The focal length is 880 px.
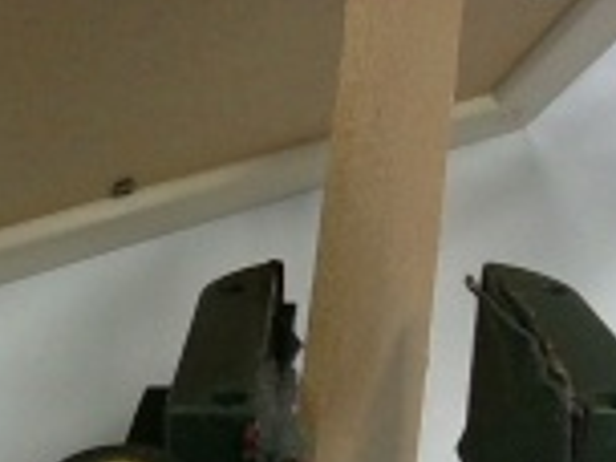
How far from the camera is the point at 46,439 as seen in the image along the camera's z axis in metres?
0.18

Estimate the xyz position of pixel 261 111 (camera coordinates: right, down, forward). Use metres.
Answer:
(-0.010, -0.025, 0.193)

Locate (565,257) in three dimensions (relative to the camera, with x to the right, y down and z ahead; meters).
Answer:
(0.066, 0.007, 0.228)

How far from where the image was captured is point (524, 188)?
0.796ft

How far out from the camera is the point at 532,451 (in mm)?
84

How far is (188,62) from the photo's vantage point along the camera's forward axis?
164mm

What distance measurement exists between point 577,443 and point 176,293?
143 mm

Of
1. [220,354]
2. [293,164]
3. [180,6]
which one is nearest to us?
[220,354]

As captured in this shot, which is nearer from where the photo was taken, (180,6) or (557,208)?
(180,6)

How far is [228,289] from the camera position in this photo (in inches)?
3.99

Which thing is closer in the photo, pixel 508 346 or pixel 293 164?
pixel 508 346

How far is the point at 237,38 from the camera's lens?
163 millimetres

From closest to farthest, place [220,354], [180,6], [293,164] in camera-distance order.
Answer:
[220,354] → [180,6] → [293,164]

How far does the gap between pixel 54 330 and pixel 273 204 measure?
6.4 cm

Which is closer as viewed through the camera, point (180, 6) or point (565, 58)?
point (180, 6)

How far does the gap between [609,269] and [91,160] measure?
132mm

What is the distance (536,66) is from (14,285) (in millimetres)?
138

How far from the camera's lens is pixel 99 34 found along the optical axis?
0.478 feet

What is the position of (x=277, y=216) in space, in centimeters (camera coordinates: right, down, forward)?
(-0.8, -0.3, 22.6)

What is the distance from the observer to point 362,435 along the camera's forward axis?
85mm

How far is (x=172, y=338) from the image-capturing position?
0.20 meters

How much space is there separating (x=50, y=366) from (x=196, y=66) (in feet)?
0.24
